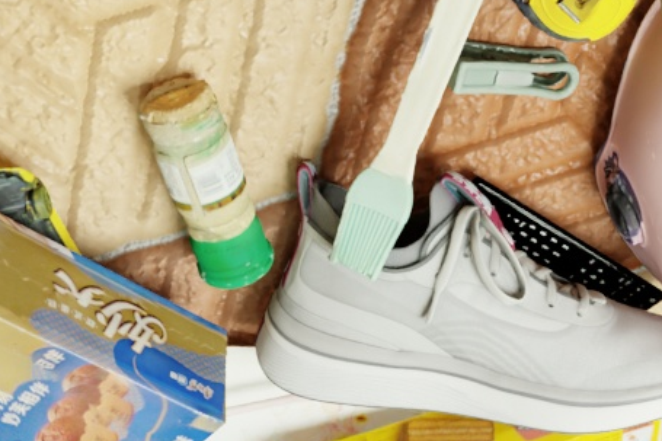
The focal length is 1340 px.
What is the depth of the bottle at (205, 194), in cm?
69.0
